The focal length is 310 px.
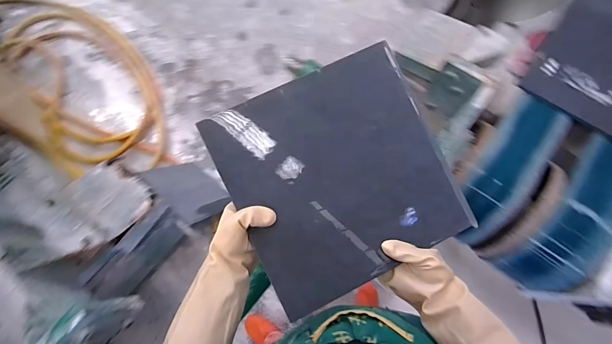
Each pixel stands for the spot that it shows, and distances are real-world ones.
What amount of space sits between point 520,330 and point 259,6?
1.928 m

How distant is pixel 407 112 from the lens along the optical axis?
44.1cm

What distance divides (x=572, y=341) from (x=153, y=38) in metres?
2.385

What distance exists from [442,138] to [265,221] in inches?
18.82

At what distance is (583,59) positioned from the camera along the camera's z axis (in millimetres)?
940

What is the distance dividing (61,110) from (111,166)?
0.712 m

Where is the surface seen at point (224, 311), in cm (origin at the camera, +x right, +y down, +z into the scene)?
(-10.2, 17.4, 38.4)

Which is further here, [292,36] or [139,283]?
[292,36]

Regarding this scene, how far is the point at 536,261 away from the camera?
651 millimetres

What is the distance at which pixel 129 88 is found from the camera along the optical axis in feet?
5.224

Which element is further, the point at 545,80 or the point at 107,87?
the point at 107,87

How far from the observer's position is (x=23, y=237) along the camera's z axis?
0.840 m

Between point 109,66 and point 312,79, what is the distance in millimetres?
1572

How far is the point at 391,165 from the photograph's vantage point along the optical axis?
1.437ft

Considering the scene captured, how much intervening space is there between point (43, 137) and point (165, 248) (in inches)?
29.11

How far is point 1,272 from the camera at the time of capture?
0.703 meters

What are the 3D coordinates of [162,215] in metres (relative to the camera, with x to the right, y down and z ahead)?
(-0.495, 0.150, 1.063)

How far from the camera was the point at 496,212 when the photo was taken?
643 mm

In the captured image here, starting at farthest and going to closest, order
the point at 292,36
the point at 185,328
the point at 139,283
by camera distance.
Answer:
the point at 292,36 → the point at 139,283 → the point at 185,328

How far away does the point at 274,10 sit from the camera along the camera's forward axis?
5.453 ft

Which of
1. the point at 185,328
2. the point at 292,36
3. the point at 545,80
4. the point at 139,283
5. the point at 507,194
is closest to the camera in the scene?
the point at 185,328

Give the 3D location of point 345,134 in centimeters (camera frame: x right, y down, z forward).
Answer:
(5.6, -5.4, 44.3)

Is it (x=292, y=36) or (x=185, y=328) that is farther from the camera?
(x=292, y=36)
